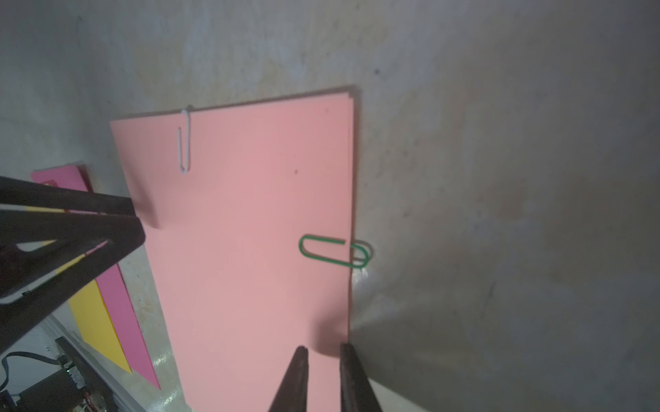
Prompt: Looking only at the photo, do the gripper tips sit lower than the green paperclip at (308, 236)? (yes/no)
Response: Yes.

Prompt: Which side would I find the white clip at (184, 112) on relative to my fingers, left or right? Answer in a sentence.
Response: Relative to the gripper, the white clip at (184, 112) is on the left.

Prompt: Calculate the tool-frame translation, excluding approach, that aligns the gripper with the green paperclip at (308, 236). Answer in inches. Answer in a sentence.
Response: The in-plane displacement from the gripper axis to the green paperclip at (308, 236) amounts to 0.3 inches left and 1.8 inches up.

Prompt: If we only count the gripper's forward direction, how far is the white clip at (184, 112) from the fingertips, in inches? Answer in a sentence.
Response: Counting only the direction the gripper points, the white clip at (184, 112) is ahead of the jaw tips by 1.8 inches.

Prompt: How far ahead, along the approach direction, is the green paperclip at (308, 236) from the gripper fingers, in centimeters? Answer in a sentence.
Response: The axial distance from the jaws to the green paperclip at (308, 236) is 0.9 centimeters.

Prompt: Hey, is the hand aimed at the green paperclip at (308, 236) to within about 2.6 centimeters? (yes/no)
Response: No

